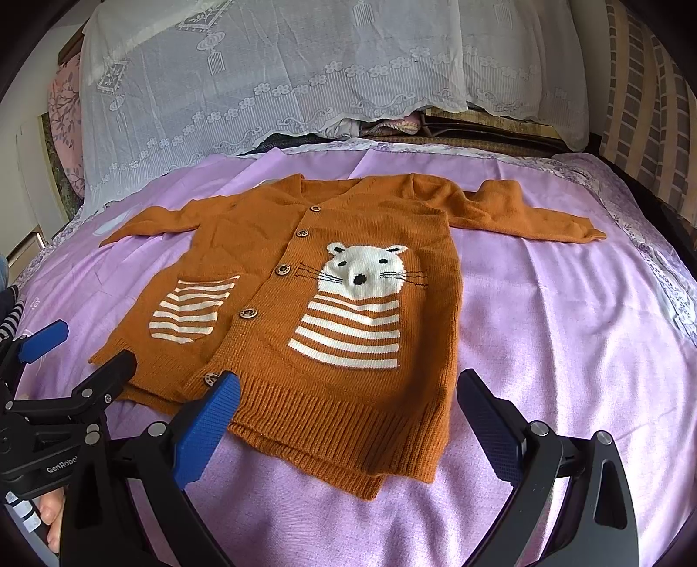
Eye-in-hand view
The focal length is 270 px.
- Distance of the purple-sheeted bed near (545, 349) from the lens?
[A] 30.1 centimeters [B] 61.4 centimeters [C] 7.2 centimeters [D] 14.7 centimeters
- [D] 14.7 centimeters
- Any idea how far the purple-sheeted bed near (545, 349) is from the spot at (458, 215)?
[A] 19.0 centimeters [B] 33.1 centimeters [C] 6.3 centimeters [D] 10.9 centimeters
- [A] 19.0 centimeters
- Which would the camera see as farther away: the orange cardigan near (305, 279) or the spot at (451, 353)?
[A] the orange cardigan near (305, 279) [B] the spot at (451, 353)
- [A] the orange cardigan near (305, 279)
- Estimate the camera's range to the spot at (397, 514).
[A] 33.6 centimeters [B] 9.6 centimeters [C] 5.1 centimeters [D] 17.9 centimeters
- [B] 9.6 centimeters
